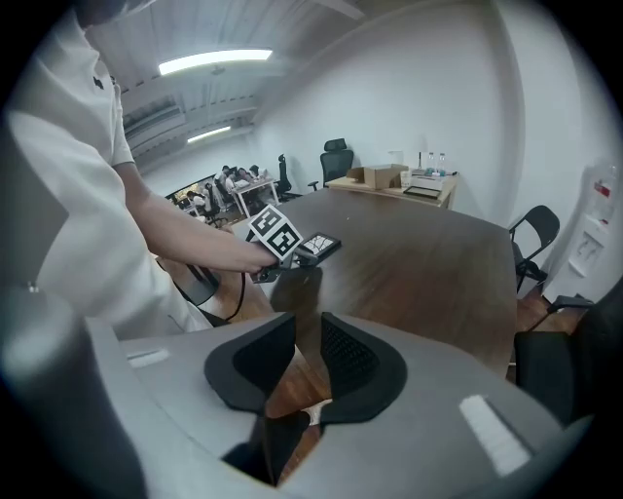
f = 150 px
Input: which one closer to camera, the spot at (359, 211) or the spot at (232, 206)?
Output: spot at (359, 211)
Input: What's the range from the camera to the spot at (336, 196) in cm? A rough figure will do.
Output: 86
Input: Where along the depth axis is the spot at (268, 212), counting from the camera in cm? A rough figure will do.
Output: 27
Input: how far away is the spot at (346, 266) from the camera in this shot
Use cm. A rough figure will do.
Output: 37
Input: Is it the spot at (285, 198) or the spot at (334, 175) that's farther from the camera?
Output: spot at (285, 198)
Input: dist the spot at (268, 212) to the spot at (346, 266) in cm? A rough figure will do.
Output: 23
